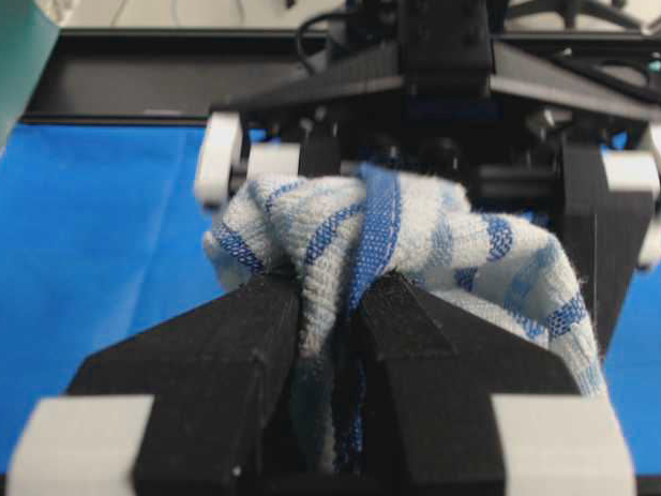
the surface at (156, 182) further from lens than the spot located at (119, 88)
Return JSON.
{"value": false}

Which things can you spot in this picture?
Striped cloth, gripper fingers, black robot parts, blue surface, black bar, cables

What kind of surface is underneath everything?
It looks like a flat work surface with a bright blue covering.

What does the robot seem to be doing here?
Gripping or handling a cloth

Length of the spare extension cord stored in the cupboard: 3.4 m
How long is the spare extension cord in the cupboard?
The spare extension cord is 3.4 m long.

